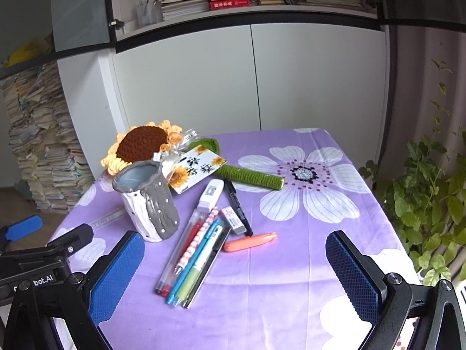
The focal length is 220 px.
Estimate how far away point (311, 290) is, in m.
0.199
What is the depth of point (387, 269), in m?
0.193
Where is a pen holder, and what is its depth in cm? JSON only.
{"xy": [142, 186], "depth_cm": 24.0}
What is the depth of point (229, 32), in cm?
61.3
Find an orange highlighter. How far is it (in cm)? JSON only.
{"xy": [250, 241], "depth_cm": 26.2}
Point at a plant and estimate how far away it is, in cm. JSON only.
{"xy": [413, 195], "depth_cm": 40.8}
